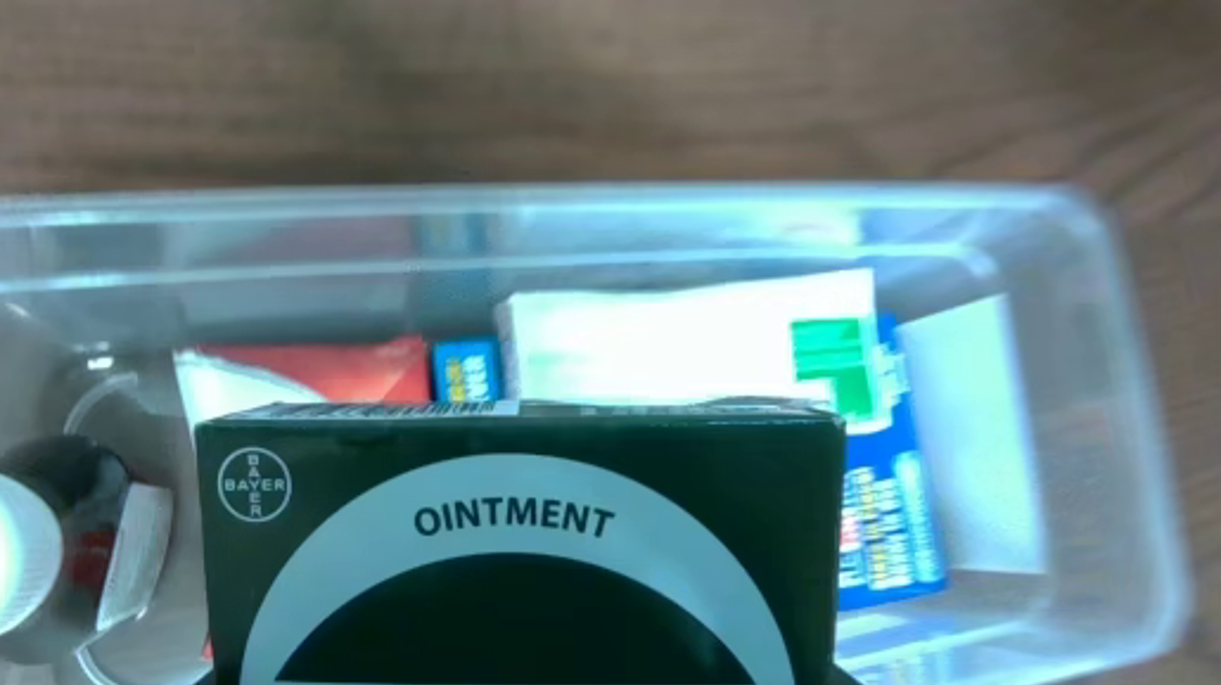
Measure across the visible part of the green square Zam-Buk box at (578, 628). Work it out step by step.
True size ≈ 6.1 cm
Opposite edges: (211, 631), (832, 626)
Apparent size = √((832 - 211)² + (631 - 626)²) = 621 px
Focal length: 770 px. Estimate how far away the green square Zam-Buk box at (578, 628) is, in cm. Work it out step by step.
Depth = focal length · true size / apparent size = 770 · 6.1 / 621 = 7.6 cm
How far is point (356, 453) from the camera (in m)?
0.074
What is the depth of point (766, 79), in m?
0.311
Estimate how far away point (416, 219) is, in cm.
16.9
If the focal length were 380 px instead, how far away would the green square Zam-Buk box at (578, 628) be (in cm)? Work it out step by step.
Depth = focal length · true size / apparent size = 380 · 6.1 / 621 = 3.7 cm
